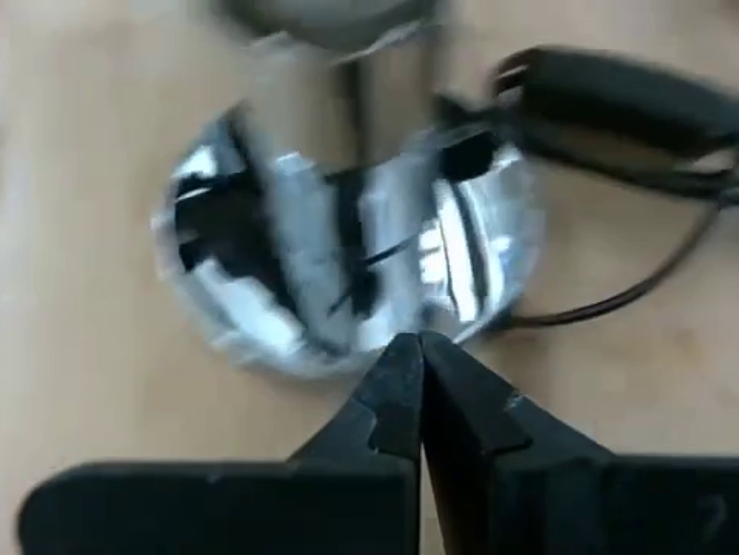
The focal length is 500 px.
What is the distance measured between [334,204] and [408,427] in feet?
0.27

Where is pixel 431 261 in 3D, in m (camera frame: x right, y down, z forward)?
(0.016, -0.004, 0.128)

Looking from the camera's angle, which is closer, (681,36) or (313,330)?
(313,330)

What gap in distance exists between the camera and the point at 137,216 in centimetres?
14.6

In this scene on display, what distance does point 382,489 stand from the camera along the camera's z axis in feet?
0.11

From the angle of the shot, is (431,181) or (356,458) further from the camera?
(431,181)

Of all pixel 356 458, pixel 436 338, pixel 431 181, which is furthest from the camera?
pixel 431 181

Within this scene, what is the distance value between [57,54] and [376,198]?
0.15 metres

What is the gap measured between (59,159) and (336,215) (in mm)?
105

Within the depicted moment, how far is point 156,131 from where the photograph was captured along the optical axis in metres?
0.16

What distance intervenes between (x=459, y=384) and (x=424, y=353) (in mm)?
14

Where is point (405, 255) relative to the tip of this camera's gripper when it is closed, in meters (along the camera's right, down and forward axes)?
(-0.003, -0.024, 0.020)

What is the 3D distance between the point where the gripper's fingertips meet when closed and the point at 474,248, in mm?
37

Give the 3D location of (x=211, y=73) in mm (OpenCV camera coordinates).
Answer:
(-54, -70, 171)

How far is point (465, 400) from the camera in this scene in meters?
0.07

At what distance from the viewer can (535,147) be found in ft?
0.49

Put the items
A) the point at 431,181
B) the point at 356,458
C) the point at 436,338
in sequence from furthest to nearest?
the point at 431,181
the point at 436,338
the point at 356,458

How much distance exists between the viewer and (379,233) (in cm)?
13.1

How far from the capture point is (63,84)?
7.41 inches

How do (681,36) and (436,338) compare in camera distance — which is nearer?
(436,338)

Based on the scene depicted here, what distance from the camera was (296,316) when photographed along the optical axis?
0.12 m

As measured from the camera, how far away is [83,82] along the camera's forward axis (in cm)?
18.7

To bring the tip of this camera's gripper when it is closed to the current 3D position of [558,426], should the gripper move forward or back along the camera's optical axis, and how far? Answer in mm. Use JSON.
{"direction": "back", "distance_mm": 44}

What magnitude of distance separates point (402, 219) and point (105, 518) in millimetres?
108

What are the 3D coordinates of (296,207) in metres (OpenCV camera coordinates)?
(-0.020, -0.019, 0.135)

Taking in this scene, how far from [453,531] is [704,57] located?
0.625 ft

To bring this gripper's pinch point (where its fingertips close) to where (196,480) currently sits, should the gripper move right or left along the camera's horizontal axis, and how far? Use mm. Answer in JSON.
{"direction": "left", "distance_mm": 24}
